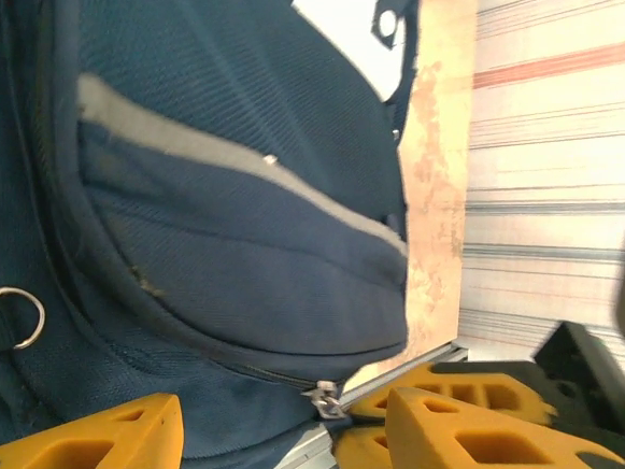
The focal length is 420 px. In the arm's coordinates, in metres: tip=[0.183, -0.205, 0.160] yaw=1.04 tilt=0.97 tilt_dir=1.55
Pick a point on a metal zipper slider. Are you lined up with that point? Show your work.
Metal zipper slider: at (325, 395)
Where the gripper would land if it went straight down: (18, 323)
Gap right in the picture ≈ 0.042 m
Gap up in the picture ≈ -0.012 m
Picture right, in the arm's axes = (cos(yaw), sin(yaw)) = (cos(1.04), sin(1.04)) = (0.506, 0.862)
Picture up, in the arm's axes = (-sin(yaw), cos(yaw)) = (-0.862, 0.506)
Move = gap right × picture right + gap up × picture up = 0.042 × (0.506, 0.862) + (-0.012) × (-0.862, 0.506) = (0.032, 0.030) m
New position = tip + move = (0.183, -0.205) + (0.032, 0.030) = (0.215, -0.175) m
Distance to move = √(0.032² + 0.030²) = 0.044 m
Lined up (within 0.02 m)? 0.044 ≥ 0.02, so no
